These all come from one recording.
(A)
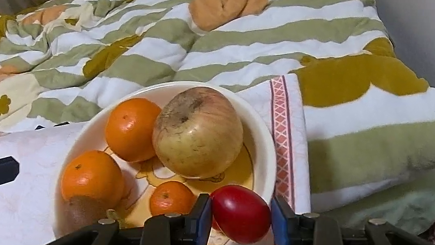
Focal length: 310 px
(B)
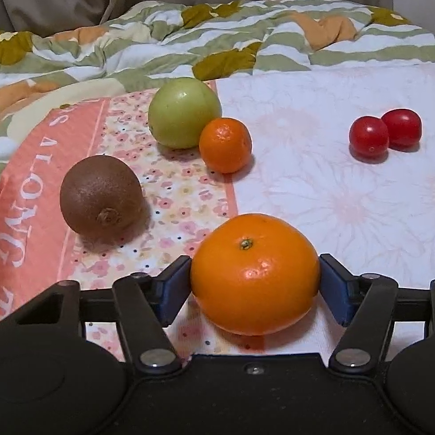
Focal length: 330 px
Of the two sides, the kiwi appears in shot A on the left.
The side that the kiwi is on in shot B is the left.
